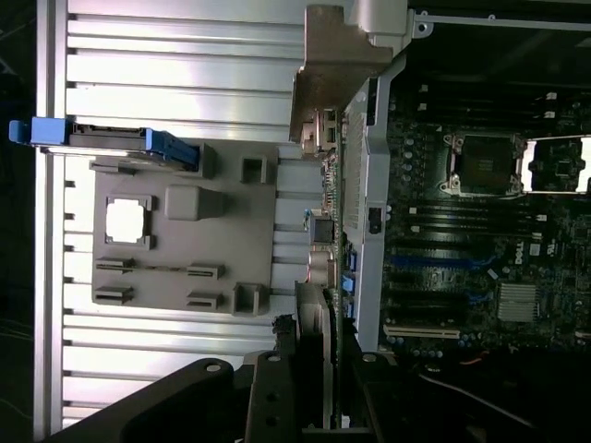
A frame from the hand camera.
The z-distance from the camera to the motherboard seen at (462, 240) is 422 mm.
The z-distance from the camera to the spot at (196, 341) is 454 mm.
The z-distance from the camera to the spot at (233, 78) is 434 mm.
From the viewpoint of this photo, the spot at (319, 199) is 441 mm away.
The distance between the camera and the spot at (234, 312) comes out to 406 mm.
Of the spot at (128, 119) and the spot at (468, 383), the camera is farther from the spot at (128, 119).
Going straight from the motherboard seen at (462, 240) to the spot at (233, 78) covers 332 mm.
